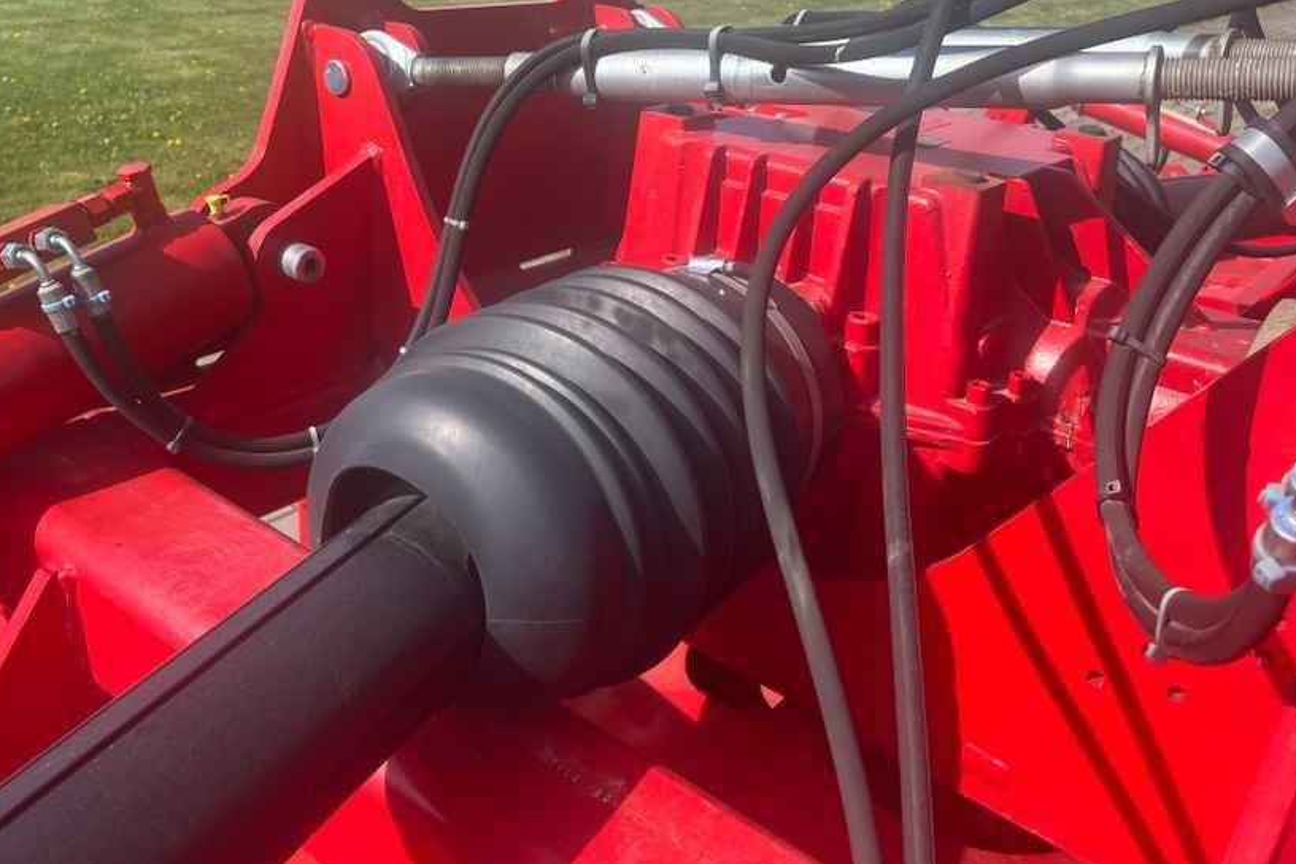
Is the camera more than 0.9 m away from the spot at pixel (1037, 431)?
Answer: yes
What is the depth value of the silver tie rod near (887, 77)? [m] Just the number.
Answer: 1.42
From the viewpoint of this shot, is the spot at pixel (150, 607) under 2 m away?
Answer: yes
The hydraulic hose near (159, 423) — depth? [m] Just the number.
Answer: 1.50
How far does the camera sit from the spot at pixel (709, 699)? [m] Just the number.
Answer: 1.60
